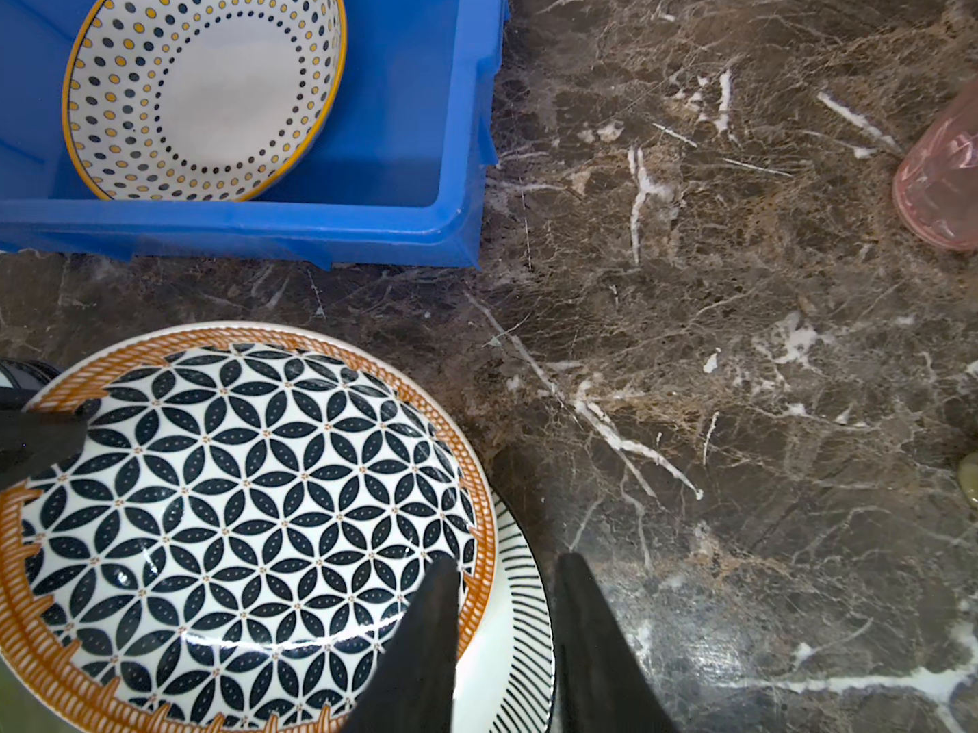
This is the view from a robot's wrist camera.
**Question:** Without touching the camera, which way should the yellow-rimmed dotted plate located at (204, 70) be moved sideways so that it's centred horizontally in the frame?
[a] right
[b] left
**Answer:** a

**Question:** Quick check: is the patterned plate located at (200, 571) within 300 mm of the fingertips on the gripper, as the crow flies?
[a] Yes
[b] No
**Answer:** a

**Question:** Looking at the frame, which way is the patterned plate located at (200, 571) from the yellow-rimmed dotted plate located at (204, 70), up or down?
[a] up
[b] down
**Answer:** b

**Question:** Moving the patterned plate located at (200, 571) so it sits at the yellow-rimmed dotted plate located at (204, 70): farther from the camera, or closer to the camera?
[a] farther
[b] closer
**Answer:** a

